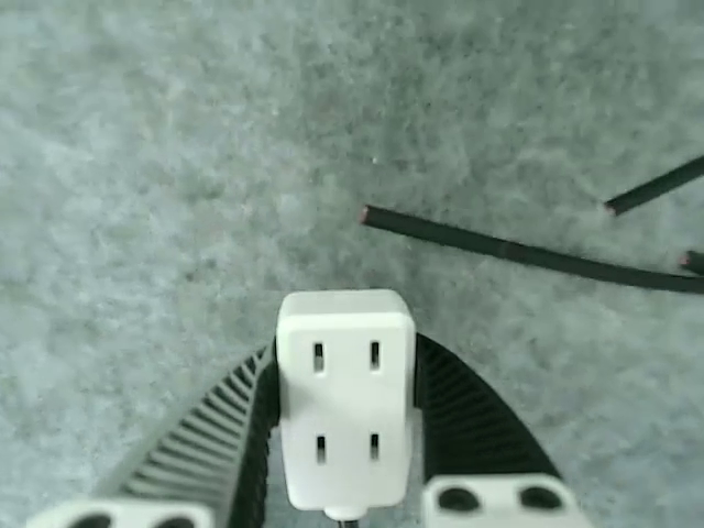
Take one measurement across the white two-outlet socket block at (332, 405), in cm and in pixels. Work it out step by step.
Actual size: about 3.0 cm
Endpoints: (282, 405), (411, 405)
Apparent size = 411 - 282 = 129 px
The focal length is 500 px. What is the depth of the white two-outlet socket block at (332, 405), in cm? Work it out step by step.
Distance from the camera = focal length * actual size / apparent size = 500 * 3.0 / 129 = 11.6 cm
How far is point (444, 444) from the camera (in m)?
0.088
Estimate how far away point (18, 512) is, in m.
0.188
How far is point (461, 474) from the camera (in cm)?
8.1
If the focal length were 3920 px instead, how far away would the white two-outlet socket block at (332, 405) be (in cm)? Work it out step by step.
Distance from the camera = focal length * actual size / apparent size = 3920 * 3.0 / 129 = 91.2 cm
